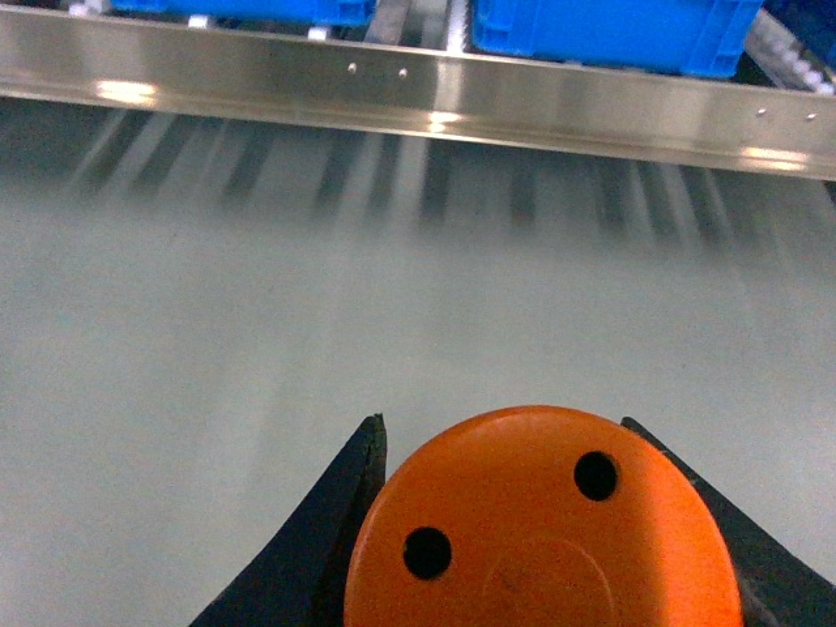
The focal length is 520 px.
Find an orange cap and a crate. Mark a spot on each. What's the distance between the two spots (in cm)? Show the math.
Orange cap: pixel (536, 516), depth: about 6.4 cm
Crate: pixel (695, 38), depth: about 57.0 cm
Gap in the image plane: about 44.3 cm
Depth gap = 57.0 - 6.4 = 50.6 cm
Total distance = sqrt(gap in the image plane^2 + depth gap^2) = sqrt(44.3^2 + 50.6^2) = 67.3 cm
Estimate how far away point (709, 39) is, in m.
0.570
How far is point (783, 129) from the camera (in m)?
0.620
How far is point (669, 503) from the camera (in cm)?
6.4
